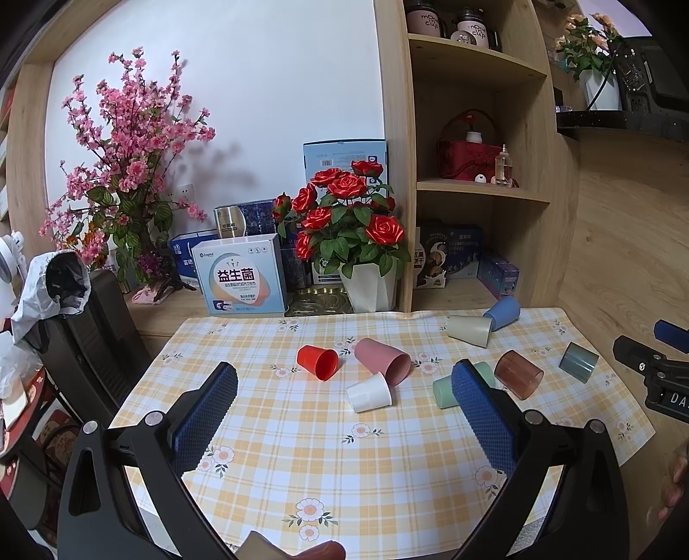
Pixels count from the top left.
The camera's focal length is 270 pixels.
> Fingers open to 0.03 m. Is the red cup @ [318, 362] too wide for them?
(A) No
(B) Yes
(B)
> For the white cup @ [369, 393] to reach the location of the red cup @ [318, 362], what distances along the camera's left/right, up/down and forward/back are needed?
(A) 0.092 m left; 0.036 m up; 0.066 m forward
(B) 0.092 m left; 0.036 m down; 0.066 m forward
(C) 0.092 m right; 0.036 m down; 0.066 m forward
(D) 0.092 m right; 0.036 m up; 0.066 m forward
(A)
